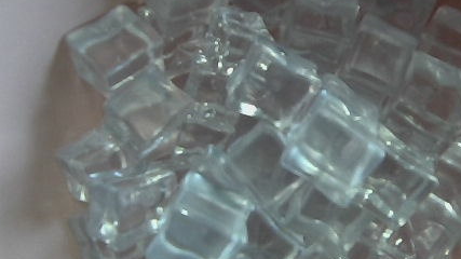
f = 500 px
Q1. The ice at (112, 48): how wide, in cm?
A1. 2.9cm.

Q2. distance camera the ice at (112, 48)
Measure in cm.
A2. 16.8cm.

